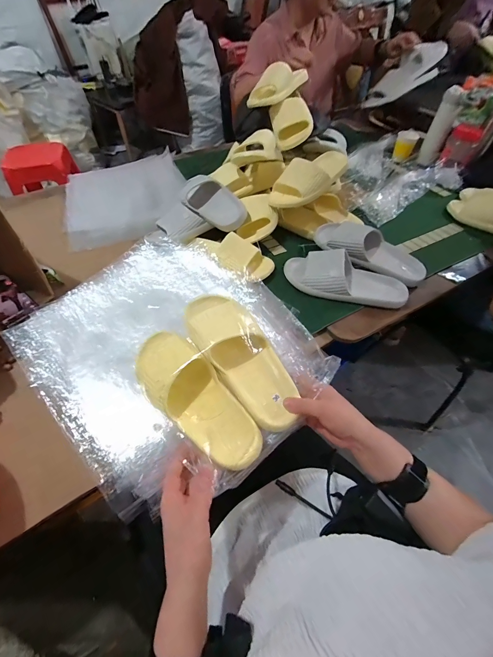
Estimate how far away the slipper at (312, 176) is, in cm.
74.0
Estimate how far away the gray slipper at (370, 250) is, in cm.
69.2
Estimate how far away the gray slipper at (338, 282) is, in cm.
63.6
